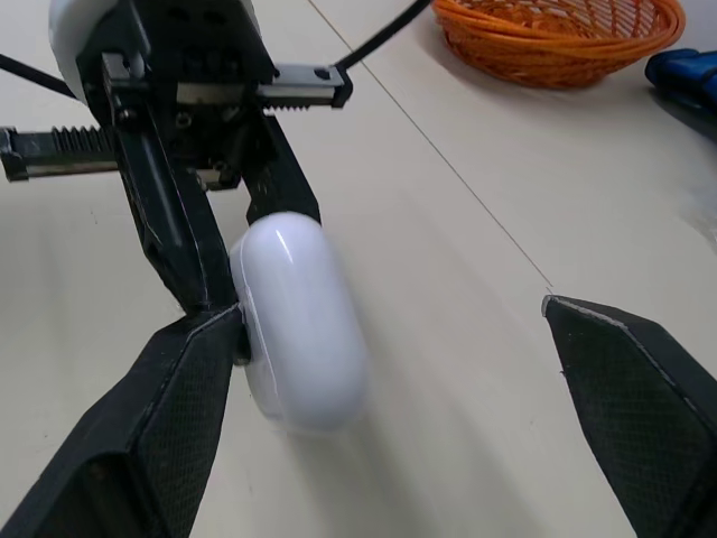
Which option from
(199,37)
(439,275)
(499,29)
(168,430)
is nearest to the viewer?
(168,430)

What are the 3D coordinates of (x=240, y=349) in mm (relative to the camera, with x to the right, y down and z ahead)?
(-29, 18, 102)

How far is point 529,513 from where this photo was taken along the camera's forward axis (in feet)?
0.68

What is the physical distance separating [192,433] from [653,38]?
52.0cm

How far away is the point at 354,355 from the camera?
101mm

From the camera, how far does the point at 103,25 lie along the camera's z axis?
0.411 feet

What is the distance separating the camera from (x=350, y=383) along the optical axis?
3.89 inches

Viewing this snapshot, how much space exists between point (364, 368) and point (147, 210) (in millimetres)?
68

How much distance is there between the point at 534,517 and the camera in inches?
8.18

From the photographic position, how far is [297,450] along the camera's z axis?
212mm

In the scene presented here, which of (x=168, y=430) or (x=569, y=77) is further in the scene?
(x=569, y=77)

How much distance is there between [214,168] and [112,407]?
0.388 feet

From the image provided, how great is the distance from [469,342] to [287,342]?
189mm

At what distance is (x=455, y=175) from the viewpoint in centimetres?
36.2

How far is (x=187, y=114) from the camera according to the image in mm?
132

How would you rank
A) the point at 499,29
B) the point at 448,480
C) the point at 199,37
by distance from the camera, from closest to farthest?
the point at 199,37 < the point at 448,480 < the point at 499,29

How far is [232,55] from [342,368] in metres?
0.10

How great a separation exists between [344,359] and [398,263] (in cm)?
20.0

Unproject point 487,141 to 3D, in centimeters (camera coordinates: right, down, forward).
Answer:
(11.6, -11.8, 39.6)

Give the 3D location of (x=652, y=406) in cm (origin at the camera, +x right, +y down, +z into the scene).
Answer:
(4.5, 2.1, 6.7)

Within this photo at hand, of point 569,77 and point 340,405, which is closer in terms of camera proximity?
point 340,405

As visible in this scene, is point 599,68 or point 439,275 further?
point 599,68

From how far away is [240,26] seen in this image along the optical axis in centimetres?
13.3
